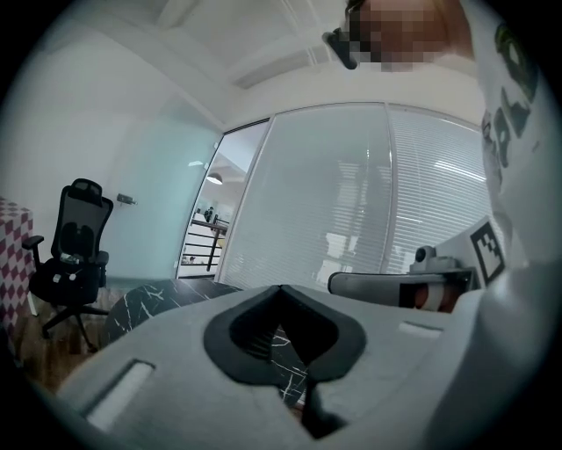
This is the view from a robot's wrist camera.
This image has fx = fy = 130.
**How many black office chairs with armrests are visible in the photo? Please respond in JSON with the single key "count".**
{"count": 1}

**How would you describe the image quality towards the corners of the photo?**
Dark, with heavy fisheye vignetting.

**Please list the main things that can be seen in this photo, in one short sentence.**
The photo shows a black office chair, a red and white checkered cloth, glass partitions, window blinds, a dark marble-patterned surface and a gripper.

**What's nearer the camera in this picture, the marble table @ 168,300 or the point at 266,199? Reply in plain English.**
Looks like the marble table @ 168,300.

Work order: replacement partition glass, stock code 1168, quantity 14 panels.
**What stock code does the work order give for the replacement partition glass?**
Stock code 1168.

